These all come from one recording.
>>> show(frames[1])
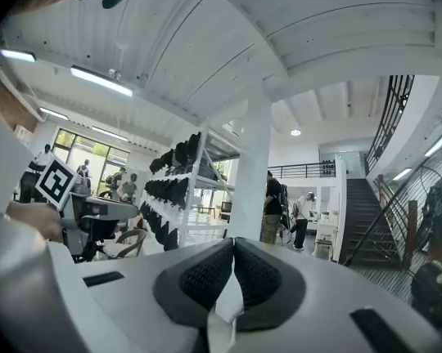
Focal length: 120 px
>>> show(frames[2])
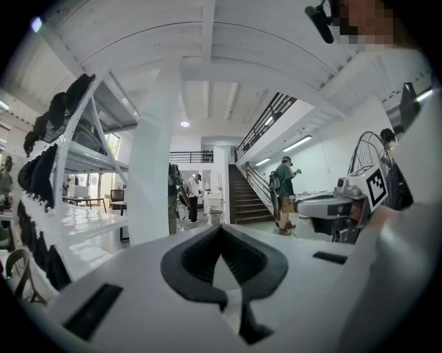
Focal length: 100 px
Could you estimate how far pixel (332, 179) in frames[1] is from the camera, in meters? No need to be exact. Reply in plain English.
The scene depth at pixel (332, 179) in frames[1] is 4.4 metres.
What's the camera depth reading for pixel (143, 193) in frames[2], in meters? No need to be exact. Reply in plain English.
Pixel (143, 193) in frames[2] has a depth from the camera of 0.6 metres.
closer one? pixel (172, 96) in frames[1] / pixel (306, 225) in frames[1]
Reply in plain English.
From the camera's viewpoint, the closer of pixel (172, 96) in frames[1] and pixel (306, 225) in frames[1] is pixel (172, 96) in frames[1].
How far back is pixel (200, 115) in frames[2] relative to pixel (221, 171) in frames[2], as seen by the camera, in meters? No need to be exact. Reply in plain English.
The extra depth of pixel (200, 115) in frames[2] over pixel (221, 171) in frames[2] is 3.2 metres.
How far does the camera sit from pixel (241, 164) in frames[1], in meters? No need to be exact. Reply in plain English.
Along the camera's viewing axis, pixel (241, 164) in frames[1] is 1.2 metres out.
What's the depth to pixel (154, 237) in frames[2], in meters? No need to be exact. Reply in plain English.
The picture puts pixel (154, 237) in frames[2] at a depth of 0.5 metres.
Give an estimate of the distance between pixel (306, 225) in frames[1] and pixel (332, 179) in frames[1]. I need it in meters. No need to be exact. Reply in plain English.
The 3D distance between pixel (306, 225) in frames[1] and pixel (332, 179) in frames[1] comes to 3.7 metres.
